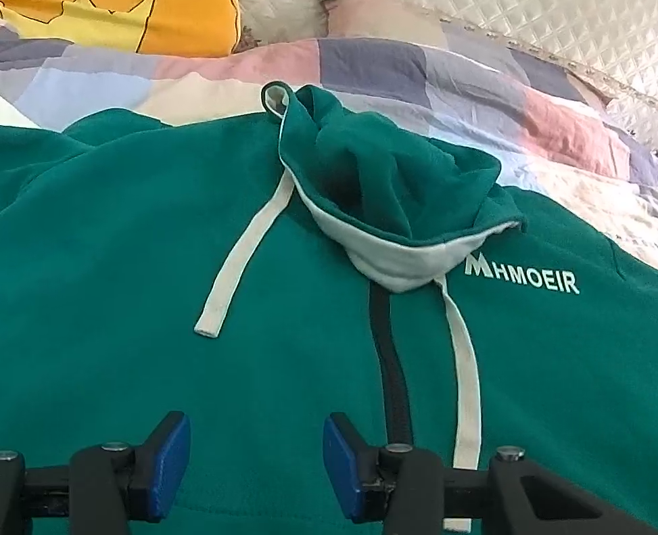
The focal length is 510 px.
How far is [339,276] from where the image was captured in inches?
12.91

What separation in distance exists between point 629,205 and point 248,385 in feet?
2.49

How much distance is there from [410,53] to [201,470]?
0.72 meters

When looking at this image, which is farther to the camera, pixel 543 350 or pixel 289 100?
pixel 289 100

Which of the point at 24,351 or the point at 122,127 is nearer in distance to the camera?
the point at 24,351

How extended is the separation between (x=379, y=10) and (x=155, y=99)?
554 millimetres

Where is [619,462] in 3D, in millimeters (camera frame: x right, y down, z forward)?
(188, 117, 266)

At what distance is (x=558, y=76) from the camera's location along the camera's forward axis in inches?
39.39

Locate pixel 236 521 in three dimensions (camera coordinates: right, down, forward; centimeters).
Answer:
(-3.7, 10.8, 19.4)

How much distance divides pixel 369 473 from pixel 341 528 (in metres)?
0.12

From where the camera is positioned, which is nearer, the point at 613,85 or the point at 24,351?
the point at 24,351

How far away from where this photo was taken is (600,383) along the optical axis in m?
0.31

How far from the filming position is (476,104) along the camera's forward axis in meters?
0.76

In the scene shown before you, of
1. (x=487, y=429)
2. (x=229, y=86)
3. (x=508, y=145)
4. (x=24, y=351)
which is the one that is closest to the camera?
(x=24, y=351)

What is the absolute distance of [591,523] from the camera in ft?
0.22

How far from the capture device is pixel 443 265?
1.109ft

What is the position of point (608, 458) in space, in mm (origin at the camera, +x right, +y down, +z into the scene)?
(180, 114, 268)

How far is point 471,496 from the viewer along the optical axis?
0.10 m

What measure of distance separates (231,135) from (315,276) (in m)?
0.20

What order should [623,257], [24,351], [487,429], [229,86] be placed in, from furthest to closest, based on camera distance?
[229,86] → [623,257] → [487,429] → [24,351]

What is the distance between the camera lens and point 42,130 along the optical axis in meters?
0.34

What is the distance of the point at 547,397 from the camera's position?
11.41 inches

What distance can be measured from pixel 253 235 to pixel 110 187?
105mm
